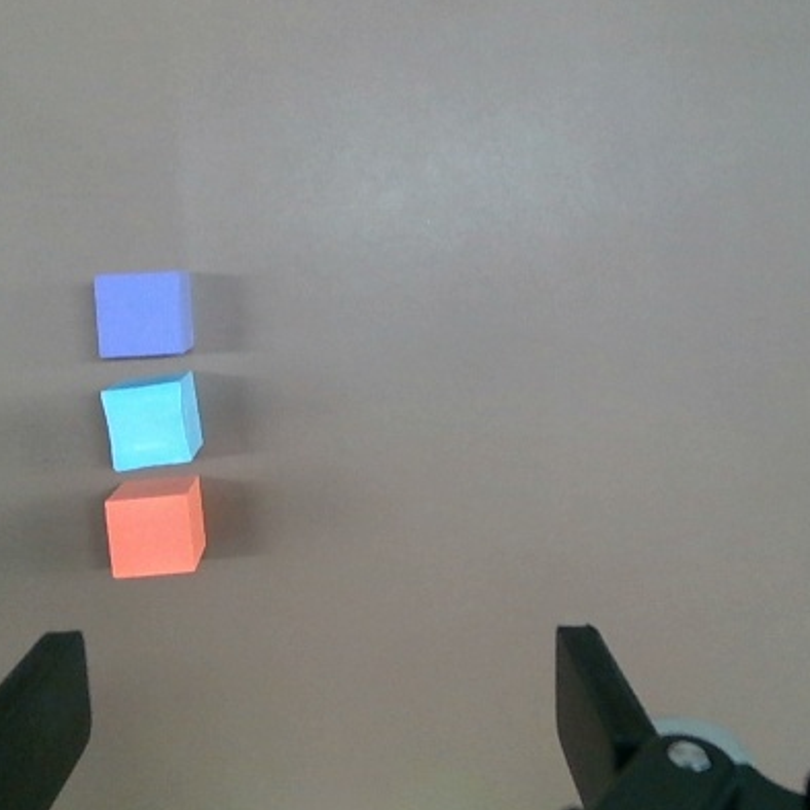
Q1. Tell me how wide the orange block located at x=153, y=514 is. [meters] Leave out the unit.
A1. 0.069

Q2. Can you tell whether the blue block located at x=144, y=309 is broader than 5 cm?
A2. Yes.

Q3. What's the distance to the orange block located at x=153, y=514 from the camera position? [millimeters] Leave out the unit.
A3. 596

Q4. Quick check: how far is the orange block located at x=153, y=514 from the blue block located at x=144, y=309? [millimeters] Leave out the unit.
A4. 154

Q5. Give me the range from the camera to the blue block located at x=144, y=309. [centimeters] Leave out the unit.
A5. 57.7

